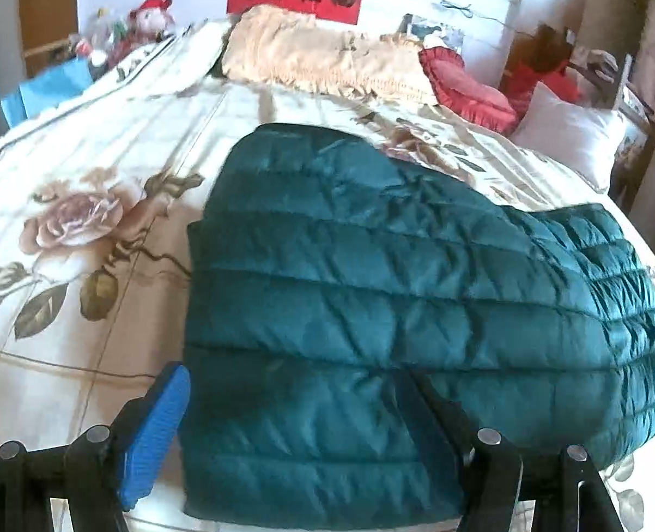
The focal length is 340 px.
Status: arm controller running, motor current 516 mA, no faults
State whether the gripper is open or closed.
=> It is open.
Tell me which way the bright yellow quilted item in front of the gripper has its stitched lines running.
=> The quilted item is dark teal, not bright yellow, and its stitched lines run mostly from side to side.
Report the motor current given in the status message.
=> The motor current is 516 mA.
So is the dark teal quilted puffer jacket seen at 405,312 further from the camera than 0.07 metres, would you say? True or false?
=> True
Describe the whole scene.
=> A dark teal quilted garment lies on a bed with a cream, rose-patterned cover. Beige, red and white cushions sit toward the far side of the bed, with assorted items in the background. Two dark gripper fingers, one with a bright blue pad, reach in from the bottom.
